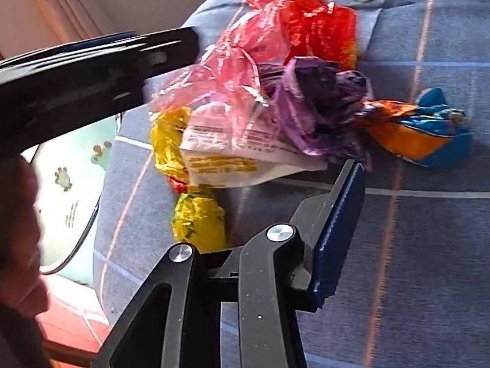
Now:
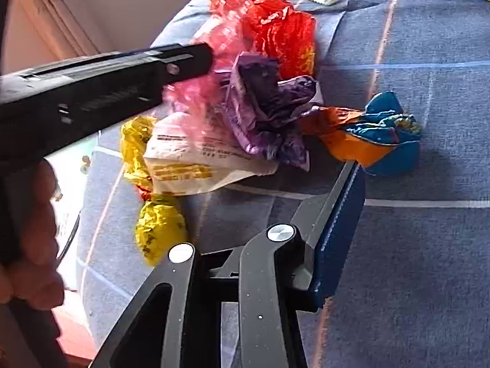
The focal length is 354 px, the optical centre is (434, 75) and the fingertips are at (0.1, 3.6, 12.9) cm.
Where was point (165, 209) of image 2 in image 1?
[205, 202]
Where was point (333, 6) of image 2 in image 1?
[369, 3]
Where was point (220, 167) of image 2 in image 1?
[266, 160]
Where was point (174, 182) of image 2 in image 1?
[212, 175]
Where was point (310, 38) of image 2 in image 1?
[353, 33]
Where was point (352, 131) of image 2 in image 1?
[408, 123]
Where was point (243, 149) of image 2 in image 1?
[293, 144]
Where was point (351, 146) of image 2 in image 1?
[405, 137]
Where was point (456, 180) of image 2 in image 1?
out of view
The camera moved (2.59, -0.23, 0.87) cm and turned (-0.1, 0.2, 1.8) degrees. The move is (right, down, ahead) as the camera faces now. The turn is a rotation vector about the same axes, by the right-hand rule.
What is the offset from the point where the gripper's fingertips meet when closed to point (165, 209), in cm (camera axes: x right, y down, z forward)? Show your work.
In image 1: (205, 202)
Lens distortion: too large to triangulate
Depth: about 13.9 cm
Right of the camera: about -14.5 cm
Down from the camera: about 7.2 cm
From the fingertips = (right, down, depth) - fingertips = (-14.5, 7.2, 13.9) - (0.1, 3.6, 12.9) = (-14.6, 3.6, 1.0) cm
Between the fingers? no
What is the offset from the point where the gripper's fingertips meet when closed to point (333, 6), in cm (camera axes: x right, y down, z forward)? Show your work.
In image 1: (369, 3)
Lens distortion: too large to triangulate
Depth: about 27.9 cm
Right of the camera: about -8.3 cm
Down from the camera: about -5.7 cm
From the fingertips = (right, down, depth) - fingertips = (-8.3, -5.7, 27.9) - (0.1, 3.6, 12.9) = (-8.4, -9.3, 15.0) cm
Between the fingers? no
